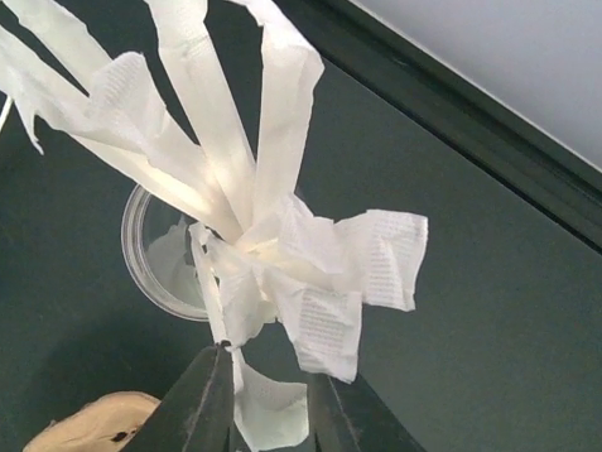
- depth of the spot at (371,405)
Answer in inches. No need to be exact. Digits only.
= 3
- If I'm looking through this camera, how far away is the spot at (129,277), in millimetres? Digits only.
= 300
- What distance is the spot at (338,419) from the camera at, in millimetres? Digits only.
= 72
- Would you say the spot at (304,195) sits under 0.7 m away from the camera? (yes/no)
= yes
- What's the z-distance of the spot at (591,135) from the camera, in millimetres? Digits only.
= 295
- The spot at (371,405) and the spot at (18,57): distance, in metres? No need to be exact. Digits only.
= 0.08
